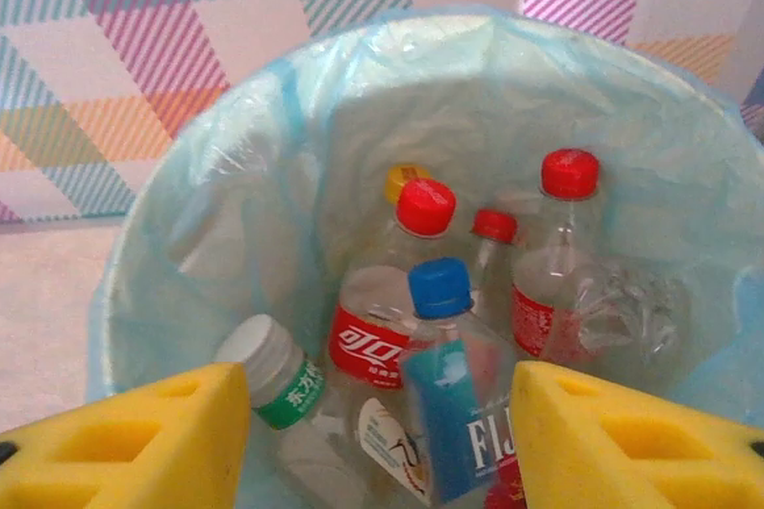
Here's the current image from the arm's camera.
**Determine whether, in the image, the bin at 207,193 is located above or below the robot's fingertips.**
Above.

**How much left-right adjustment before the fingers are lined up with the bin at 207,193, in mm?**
84 mm to the left.

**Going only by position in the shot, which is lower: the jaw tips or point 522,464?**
Point 522,464.

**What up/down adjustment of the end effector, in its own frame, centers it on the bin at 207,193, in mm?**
40 mm down.

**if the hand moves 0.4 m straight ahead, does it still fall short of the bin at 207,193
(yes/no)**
No.

